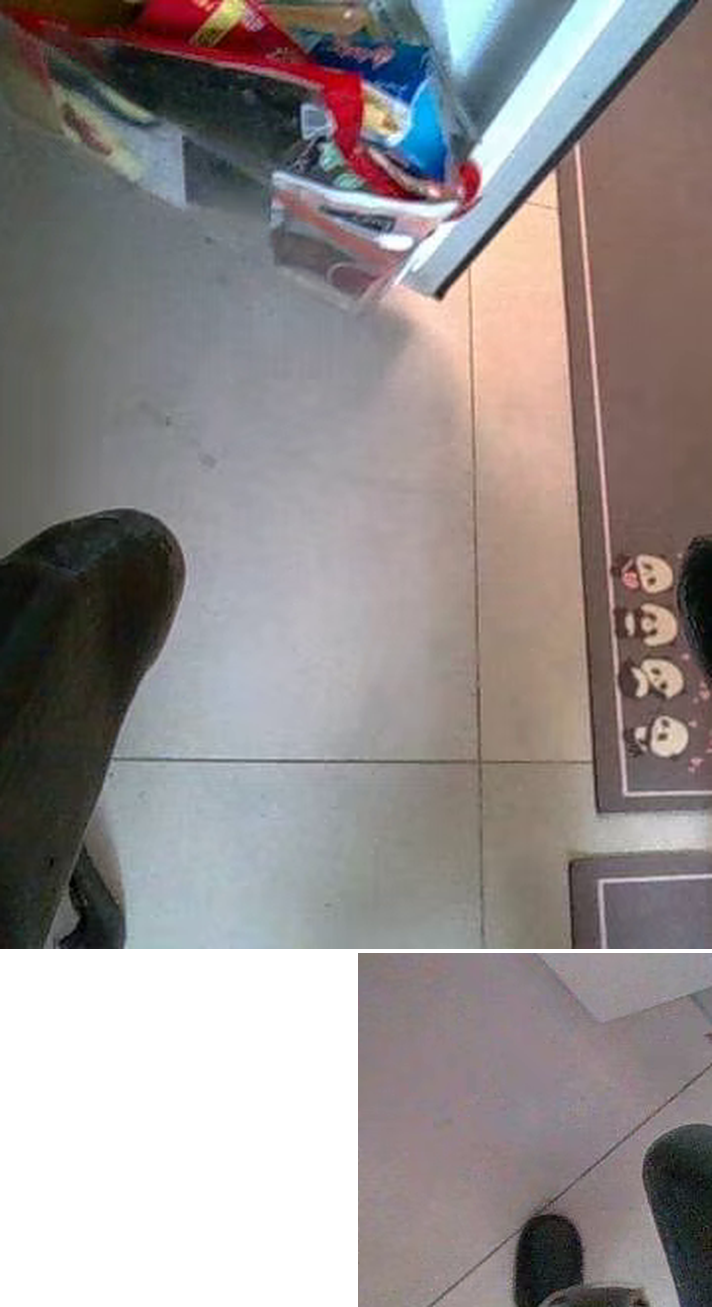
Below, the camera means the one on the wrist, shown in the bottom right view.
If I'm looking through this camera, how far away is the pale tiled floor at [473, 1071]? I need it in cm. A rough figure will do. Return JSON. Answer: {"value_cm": 63}
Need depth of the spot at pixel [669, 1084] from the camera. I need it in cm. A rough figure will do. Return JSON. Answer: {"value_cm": 64}
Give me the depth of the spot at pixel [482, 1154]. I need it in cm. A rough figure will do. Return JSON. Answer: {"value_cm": 64}
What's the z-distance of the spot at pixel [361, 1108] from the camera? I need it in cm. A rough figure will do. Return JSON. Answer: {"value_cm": 63}
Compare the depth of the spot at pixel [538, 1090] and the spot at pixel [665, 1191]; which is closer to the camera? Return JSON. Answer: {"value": "spot at pixel [665, 1191]"}
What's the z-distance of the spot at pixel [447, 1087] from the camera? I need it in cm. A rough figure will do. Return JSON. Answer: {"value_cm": 63}
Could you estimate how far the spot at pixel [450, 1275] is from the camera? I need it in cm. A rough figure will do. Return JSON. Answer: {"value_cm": 65}
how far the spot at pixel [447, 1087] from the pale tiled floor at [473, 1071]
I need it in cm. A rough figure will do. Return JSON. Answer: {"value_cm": 3}
